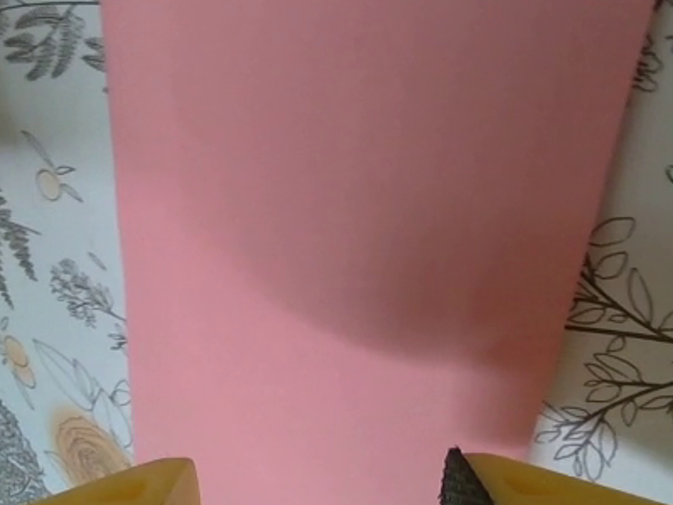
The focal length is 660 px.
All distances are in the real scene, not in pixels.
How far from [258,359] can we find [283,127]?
0.05 meters

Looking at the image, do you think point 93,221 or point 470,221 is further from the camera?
point 93,221

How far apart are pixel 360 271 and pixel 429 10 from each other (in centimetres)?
4.4

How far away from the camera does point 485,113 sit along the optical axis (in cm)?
9.1

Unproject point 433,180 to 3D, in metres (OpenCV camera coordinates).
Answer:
(0.014, -0.011, 0.099)

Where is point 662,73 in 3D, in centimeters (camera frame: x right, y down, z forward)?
(3.9, -2.1, 7.8)

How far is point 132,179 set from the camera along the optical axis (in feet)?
0.45

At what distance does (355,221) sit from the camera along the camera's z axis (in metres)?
0.11

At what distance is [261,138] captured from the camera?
113mm

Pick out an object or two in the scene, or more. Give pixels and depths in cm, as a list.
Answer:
- paper (381, 133): 10.1 cm

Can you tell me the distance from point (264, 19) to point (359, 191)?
3.1 cm

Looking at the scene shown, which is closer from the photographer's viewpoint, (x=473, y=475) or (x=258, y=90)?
(x=473, y=475)

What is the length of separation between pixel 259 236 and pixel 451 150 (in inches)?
1.67

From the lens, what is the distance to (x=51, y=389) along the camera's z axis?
19.1cm

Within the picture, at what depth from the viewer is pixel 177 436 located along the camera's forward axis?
163 millimetres

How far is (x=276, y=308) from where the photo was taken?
5.00 inches

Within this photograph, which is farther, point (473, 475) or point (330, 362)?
point (330, 362)

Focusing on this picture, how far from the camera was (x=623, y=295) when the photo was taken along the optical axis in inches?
3.59
